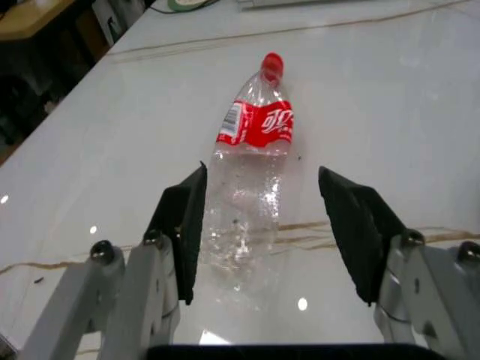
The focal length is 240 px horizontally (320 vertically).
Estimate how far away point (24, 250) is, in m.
0.30
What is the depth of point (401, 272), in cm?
7.8
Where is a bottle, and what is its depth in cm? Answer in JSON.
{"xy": [253, 139], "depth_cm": 28.3}
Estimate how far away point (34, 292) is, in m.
0.27
